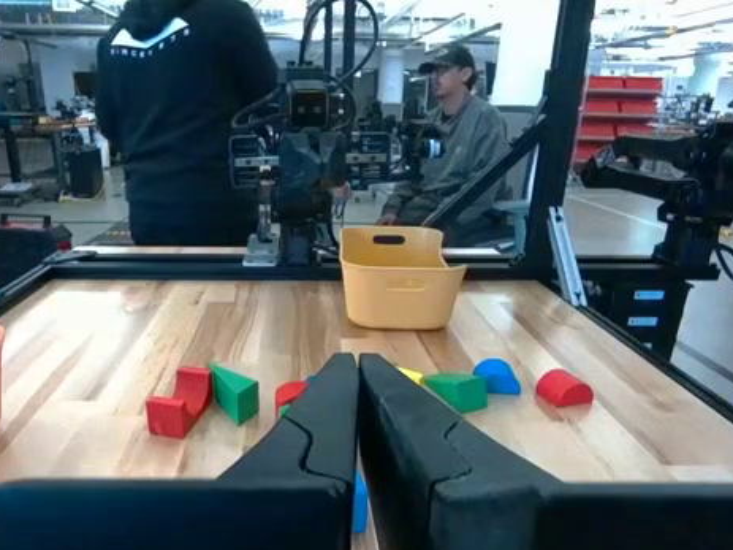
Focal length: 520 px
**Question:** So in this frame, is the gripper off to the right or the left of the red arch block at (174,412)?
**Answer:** right

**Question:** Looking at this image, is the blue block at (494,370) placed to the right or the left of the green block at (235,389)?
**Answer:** right

